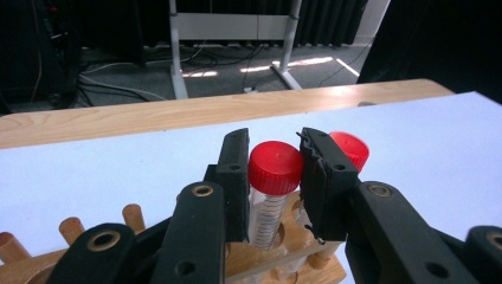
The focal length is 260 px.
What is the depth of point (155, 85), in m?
1.546
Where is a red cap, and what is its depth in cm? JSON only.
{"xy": [276, 160], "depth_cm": 9.0}
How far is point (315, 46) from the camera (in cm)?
236.1
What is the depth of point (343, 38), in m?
2.386
